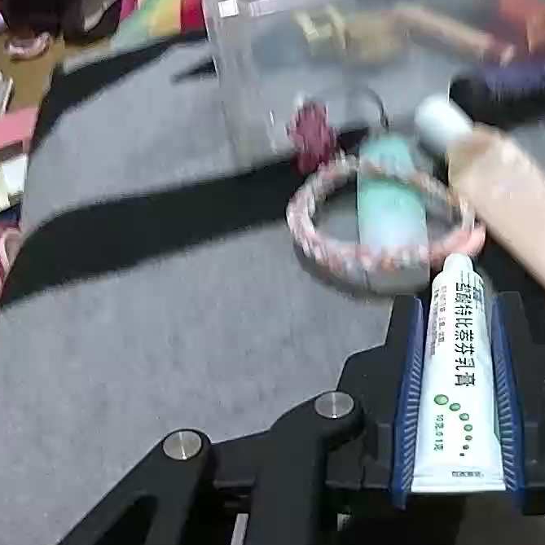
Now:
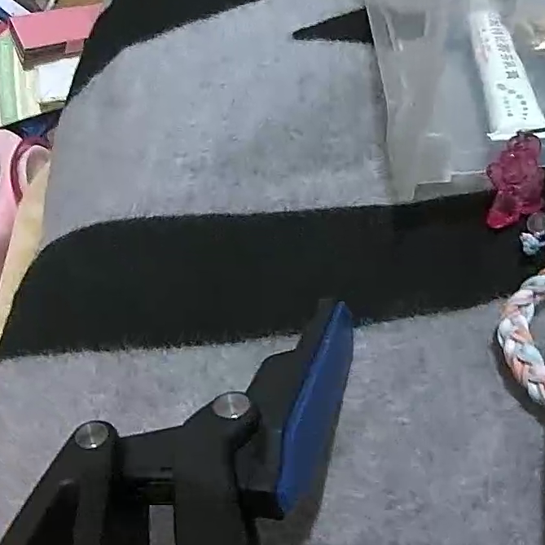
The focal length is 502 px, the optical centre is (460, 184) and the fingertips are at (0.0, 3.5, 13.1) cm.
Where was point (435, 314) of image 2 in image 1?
[262, 226]
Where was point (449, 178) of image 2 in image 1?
[274, 149]
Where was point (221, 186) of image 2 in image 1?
[128, 182]
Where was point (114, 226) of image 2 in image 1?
[63, 216]
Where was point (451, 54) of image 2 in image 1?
[254, 64]
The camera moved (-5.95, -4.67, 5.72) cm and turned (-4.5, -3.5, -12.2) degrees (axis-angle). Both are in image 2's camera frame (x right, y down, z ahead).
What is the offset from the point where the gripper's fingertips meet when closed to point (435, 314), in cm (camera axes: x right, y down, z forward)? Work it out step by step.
In image 1: (262, 226)
Lens distortion: large, but it mostly cancels out here
Without the rotation = (262, 226) rotated by (4.5, 3.5, 12.2) degrees = (296, 148)
Parallax in y = 148 - 314 = -166 px
Pixels from centre = 148 - 184 = -36 px
Depth = (focal length * move down - pixels from centre * move ahead) / parallax = (502 * (-4.67) - (-36) * 5.72) / (-166) = (-2344.34 - (-205.92)) / (-166) = -2138.42 / (-166) = 12.9 cm
Right of the camera = (x - centre x) * depth / focal length = (435 - 460) * 12.9 / 502 = -0.6 cm
Down from the camera = (y - centre y) * depth / focal length = (314 - 184) * 12.9 / 502 = 3.3 cm
Offset = (right, down, depth) - fingertips = (-0.6, 3.3, 12.9) - (0.0, 3.5, 13.1) = (-0.6, -0.2, -0.2) cm
Between the fingers? yes
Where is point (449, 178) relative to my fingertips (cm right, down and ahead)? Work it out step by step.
In image 1: (274, 149)
Lens distortion: too large to triangulate
Depth: about 15.3 cm
Right of the camera = (x - centre x) * depth / focal length = (449 - 460) * 15.3 / 502 = -0.3 cm
Down from the camera = (y - centre y) * depth / focal length = (178 - 184) * 15.3 / 502 = -0.2 cm
Offset = (right, down, depth) - fingertips = (-0.3, -0.2, 15.3) - (0.0, 3.5, 13.1) = (-0.3, -3.7, 2.2) cm
Between the fingers? no
